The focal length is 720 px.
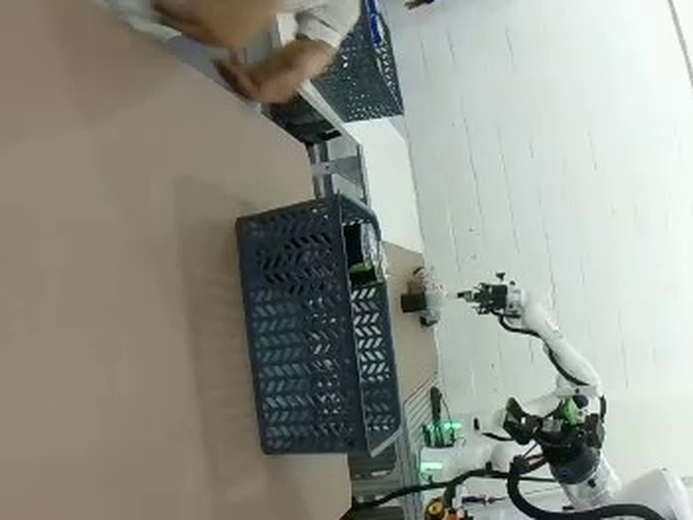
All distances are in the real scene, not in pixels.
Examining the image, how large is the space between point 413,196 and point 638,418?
6.439ft

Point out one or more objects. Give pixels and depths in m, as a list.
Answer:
- dark grey basket (314,327): 0.768 m
- table (34,311): 0.441 m

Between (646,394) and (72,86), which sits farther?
(646,394)

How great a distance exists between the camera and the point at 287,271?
0.779 meters

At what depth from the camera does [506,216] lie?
4.155 meters

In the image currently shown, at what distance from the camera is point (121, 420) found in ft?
1.703

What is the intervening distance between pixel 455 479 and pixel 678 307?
217.2 cm

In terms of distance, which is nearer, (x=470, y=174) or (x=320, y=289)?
(x=320, y=289)

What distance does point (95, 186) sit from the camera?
53.6 cm

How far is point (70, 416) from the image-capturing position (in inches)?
18.06

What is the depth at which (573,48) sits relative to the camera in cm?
405.7

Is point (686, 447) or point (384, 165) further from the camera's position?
point (686, 447)

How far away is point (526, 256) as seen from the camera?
13.518 ft

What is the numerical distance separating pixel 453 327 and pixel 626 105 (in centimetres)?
167.6

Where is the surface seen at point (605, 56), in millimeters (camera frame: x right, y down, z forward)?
(1540, -1237, 4004)

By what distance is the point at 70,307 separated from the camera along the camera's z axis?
48.1cm

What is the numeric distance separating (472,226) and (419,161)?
0.506 meters

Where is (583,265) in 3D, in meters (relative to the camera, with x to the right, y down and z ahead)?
(1.377, 0.014, 4.031)
